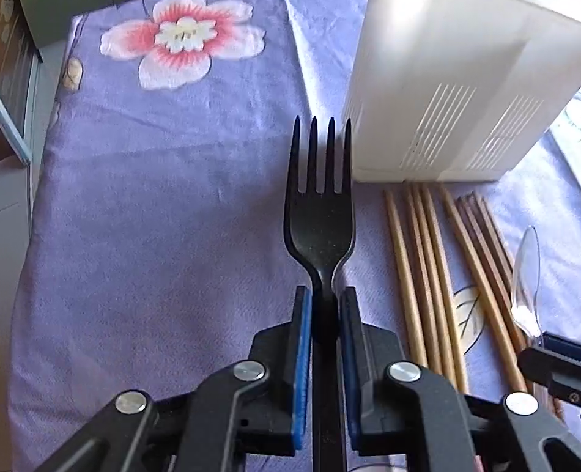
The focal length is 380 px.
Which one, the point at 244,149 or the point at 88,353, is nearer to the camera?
the point at 88,353

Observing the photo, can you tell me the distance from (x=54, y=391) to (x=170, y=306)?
0.303 feet

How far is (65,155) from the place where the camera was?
0.812ft

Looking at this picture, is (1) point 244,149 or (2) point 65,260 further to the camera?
(1) point 244,149

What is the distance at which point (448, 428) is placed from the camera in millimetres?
61

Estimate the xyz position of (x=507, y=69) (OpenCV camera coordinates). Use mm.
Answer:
(112, -85, 157)

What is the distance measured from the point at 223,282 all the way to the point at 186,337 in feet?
0.13

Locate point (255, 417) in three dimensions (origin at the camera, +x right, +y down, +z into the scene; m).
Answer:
(-0.008, 0.038, 0.073)

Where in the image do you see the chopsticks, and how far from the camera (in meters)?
[425, 272], 0.222 meters

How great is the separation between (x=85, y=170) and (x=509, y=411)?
27.8 centimetres

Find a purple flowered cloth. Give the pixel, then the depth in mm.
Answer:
[156,199], 237 mm

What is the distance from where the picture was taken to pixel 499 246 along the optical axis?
237 mm

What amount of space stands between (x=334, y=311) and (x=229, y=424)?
6.1 cm

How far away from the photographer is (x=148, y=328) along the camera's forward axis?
0.653 feet

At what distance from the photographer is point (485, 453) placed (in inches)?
2.53

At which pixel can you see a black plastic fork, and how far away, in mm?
(319, 211), 133 mm

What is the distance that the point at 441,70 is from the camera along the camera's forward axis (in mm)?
161

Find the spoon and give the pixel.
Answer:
(527, 281)

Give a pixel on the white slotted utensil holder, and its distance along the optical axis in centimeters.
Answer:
(468, 76), 16.4 centimeters

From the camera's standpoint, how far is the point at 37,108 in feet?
3.93

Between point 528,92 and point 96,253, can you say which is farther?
point 96,253

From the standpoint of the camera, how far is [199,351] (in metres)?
0.20
